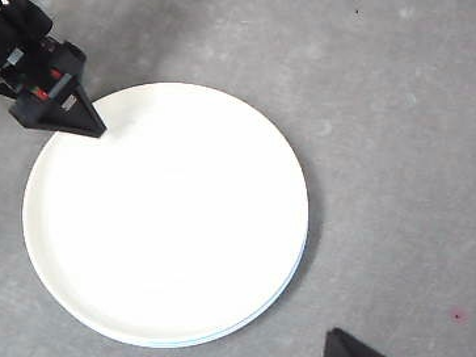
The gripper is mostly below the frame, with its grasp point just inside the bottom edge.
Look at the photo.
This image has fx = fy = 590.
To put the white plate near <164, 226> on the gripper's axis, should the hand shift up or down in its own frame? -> down
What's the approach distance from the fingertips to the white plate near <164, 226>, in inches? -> 11.9 inches
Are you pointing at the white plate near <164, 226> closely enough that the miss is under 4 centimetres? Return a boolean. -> false
